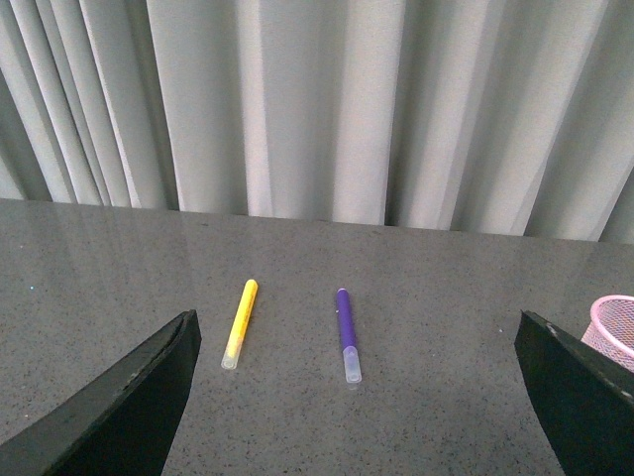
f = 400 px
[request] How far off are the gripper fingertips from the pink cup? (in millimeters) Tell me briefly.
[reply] 379 mm from the fingertips.
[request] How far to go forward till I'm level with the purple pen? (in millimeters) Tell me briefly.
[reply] It's 252 mm.
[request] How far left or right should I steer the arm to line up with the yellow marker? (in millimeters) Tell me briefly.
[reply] Approximately 93 mm to the left.
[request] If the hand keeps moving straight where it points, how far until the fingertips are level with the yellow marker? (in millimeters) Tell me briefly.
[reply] Approximately 259 mm.
